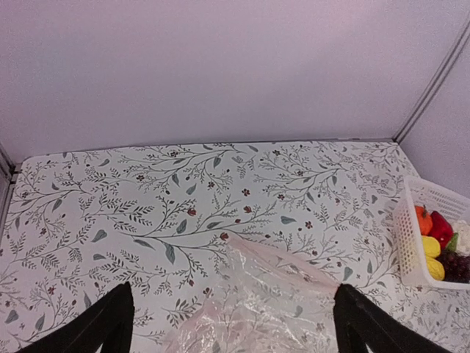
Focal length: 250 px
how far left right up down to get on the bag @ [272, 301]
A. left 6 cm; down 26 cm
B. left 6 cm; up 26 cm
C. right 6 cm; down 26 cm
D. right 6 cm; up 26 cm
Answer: C
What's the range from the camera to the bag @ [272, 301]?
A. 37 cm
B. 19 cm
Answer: A
